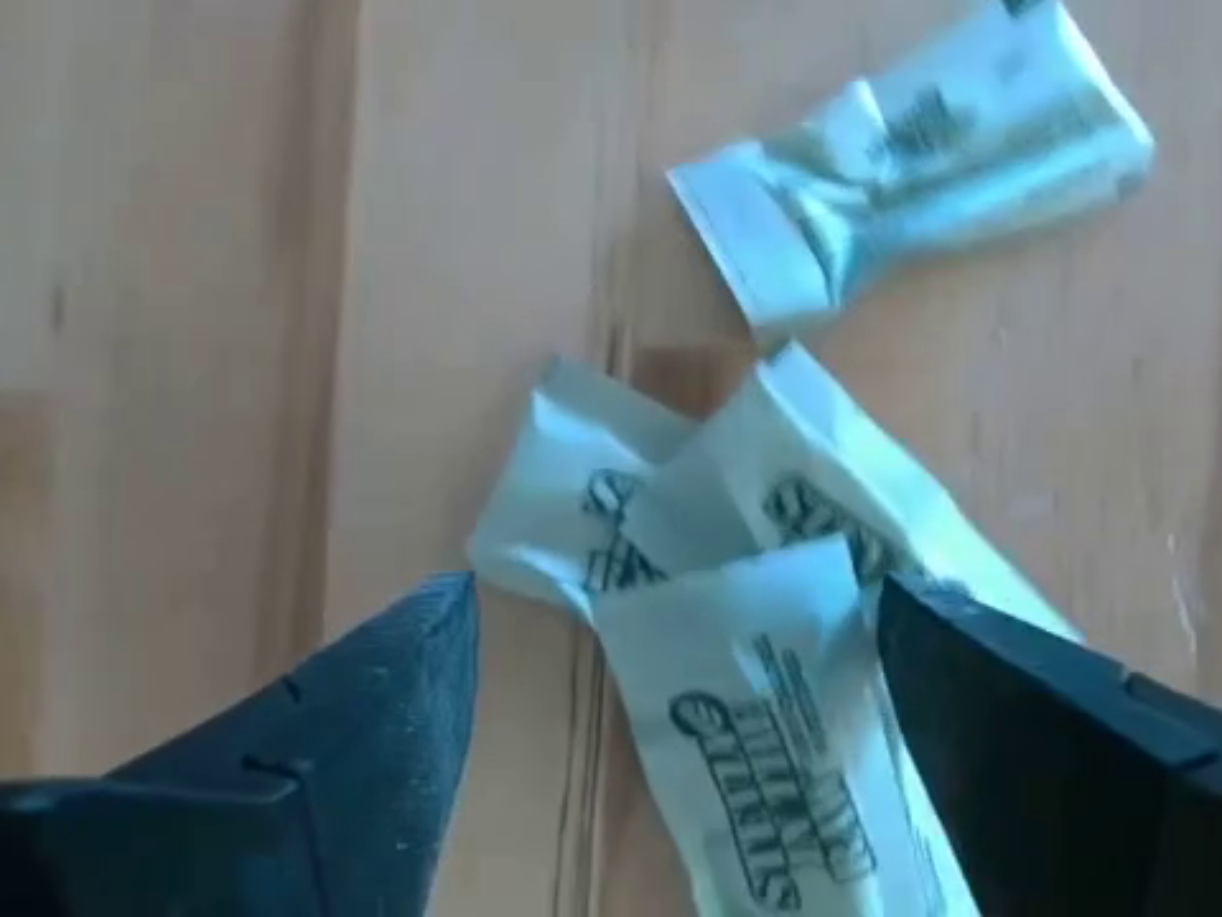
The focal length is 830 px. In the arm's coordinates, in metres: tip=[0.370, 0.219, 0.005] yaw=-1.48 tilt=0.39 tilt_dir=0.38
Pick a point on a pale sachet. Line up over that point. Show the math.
Pale sachet: at (551, 551)
Spot straight below the gripper: (688, 599)
Gap right in the image ≈ -0.020 m
Gap up in the image ≈ 0.006 m
Image right, in the arm's axes = (cos(yaw), sin(yaw)) = (cos(-1.48), sin(-1.48)) = (0.091, -0.996)
Image up, in the arm's axes = (-sin(yaw), cos(yaw)) = (0.996, 0.091)
Move = gap right × image right + gap up × image up = -0.020 × (0.091, -0.996) + 0.006 × (0.996, 0.091) = (0.004, 0.020) m
Goal = tip + move = (0.370, 0.219) + (0.004, 0.020) = (0.374, 0.239) m
Length of the move = √(0.004² + 0.020²) = 0.02040 m
Lined up before the move (within 0.02 m)? 0.02040 ≥ 0.02, so no
